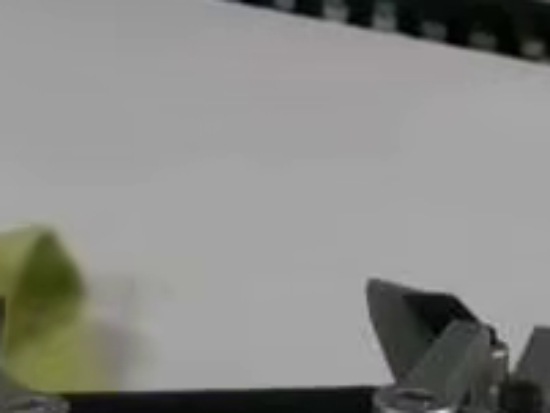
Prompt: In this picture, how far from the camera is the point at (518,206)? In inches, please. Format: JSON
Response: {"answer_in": 18.8}

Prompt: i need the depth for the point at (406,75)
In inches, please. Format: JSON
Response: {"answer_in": 22.7}

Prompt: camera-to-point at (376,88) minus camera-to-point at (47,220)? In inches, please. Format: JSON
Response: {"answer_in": 6.9}

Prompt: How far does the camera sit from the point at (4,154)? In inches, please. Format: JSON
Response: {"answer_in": 16.2}

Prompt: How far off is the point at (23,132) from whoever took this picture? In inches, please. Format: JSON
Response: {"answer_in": 16.9}

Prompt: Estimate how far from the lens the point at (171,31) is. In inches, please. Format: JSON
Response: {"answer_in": 22.0}

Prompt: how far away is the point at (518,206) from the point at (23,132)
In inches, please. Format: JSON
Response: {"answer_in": 9.9}

